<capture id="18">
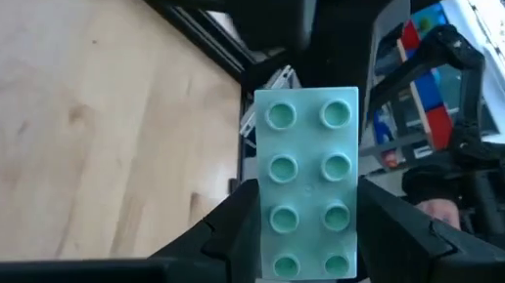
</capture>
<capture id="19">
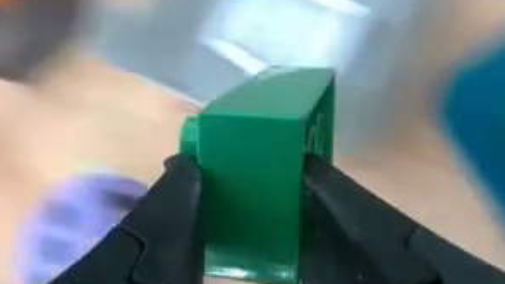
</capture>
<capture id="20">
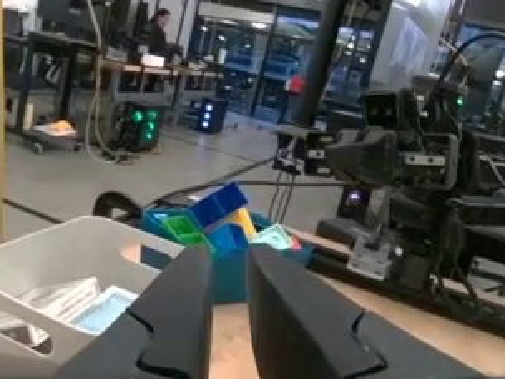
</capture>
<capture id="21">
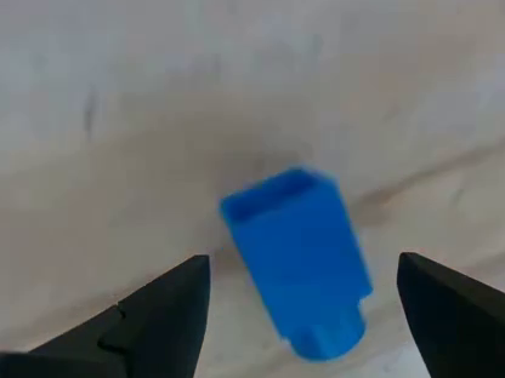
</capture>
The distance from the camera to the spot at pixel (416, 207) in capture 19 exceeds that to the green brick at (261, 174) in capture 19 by 19.8 cm.
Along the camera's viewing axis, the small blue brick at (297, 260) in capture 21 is 10.8 cm out.
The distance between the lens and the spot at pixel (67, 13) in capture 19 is 48.0 cm.
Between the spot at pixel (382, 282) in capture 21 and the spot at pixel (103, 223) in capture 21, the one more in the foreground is the spot at pixel (103, 223) in capture 21.
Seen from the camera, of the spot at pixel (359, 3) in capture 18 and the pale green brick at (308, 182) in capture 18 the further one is the spot at pixel (359, 3) in capture 18.
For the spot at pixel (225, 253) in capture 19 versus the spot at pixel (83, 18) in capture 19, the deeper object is the spot at pixel (83, 18) in capture 19.
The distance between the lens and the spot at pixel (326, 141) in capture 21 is 13.7 cm.
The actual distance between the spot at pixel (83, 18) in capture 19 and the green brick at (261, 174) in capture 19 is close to 44.6 cm.
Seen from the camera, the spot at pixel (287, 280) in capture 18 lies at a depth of 10.2 cm.
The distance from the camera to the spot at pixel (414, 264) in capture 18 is 6.3 cm.
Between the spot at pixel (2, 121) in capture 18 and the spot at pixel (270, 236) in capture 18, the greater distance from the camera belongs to the spot at pixel (2, 121) in capture 18.
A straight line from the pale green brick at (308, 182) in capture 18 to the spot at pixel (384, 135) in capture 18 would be 363.2 cm long.
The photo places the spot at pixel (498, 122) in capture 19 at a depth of 23.8 cm.
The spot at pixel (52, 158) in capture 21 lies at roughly 11.9 cm from the camera.
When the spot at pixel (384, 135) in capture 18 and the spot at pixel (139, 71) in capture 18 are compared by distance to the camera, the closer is the spot at pixel (139, 71) in capture 18.
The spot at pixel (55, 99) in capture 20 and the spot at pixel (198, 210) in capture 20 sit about 423.3 cm from each other.
